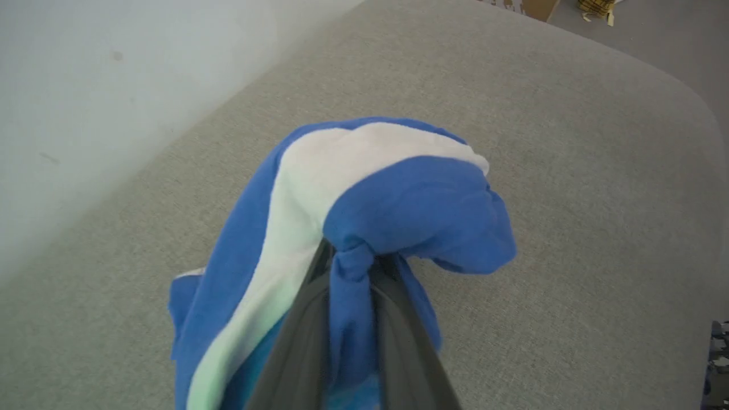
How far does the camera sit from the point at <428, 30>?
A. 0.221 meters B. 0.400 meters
B
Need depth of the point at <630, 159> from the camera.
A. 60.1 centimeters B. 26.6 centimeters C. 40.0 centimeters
B
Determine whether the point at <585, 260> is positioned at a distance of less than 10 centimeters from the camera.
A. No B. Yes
A
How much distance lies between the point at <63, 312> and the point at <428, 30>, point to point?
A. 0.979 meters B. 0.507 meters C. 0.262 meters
B
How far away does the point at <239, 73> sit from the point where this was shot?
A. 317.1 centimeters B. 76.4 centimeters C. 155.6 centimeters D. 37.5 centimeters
D
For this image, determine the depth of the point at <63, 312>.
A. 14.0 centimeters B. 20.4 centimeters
B
